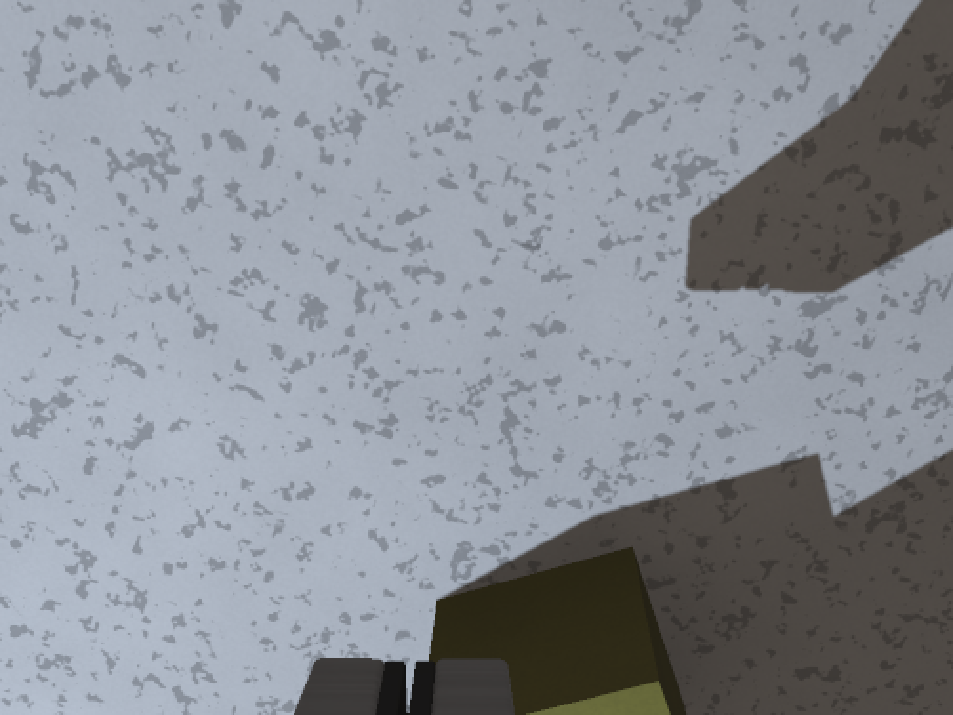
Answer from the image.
**Is the gripper more to the left than the block is? (Y/N)**
Y

**To aim at the point at (27, 35), where should the TCP go, across and up or down? [millimetres]**
left by 60 millimetres, up by 69 millimetres

**Which way to the point at (729, 279) from the tool tip, left or right?**
right

**How far must the end effector move forward until its tips are level with the block? [millimetres]**
25 millimetres

**How far ahead along the tool axis is the point at (27, 35) from the TCP? [millimetres]**
64 millimetres

**Need depth of the point at (729, 279) from the camera. [millimetres]**
158 millimetres

